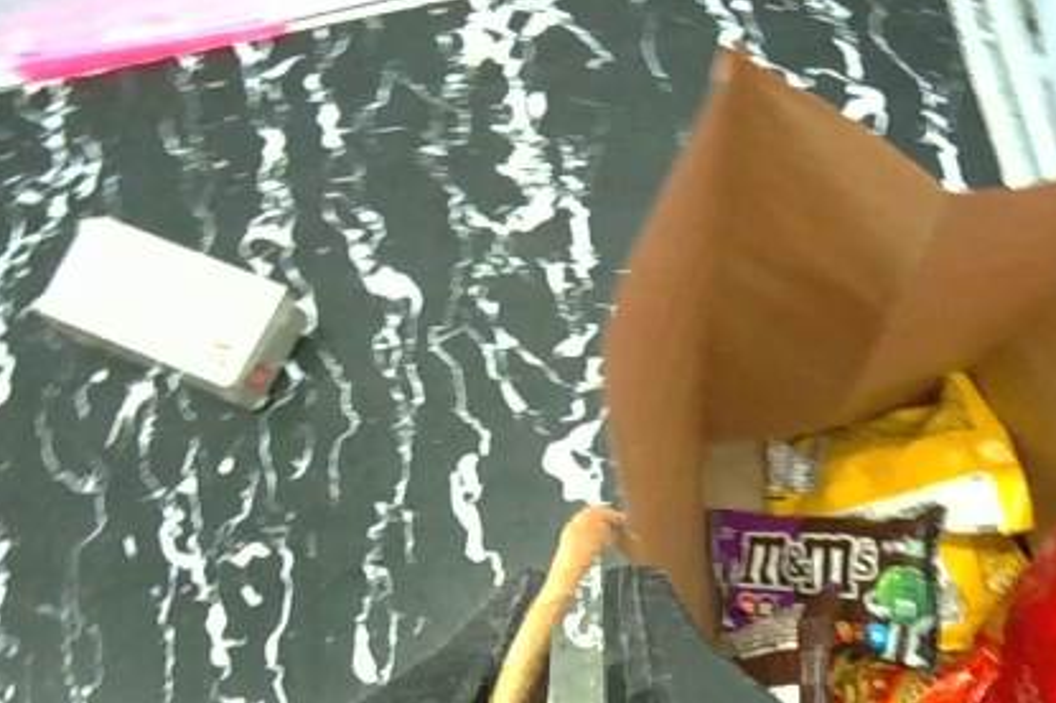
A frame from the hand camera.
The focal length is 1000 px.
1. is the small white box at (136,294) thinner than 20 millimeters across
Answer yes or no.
no
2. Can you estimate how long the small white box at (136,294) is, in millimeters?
~122 millimeters
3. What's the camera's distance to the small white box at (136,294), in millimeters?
~481 millimeters
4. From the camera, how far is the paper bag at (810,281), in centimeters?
~28.0 centimeters
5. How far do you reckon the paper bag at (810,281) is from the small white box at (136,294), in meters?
~0.354 meters
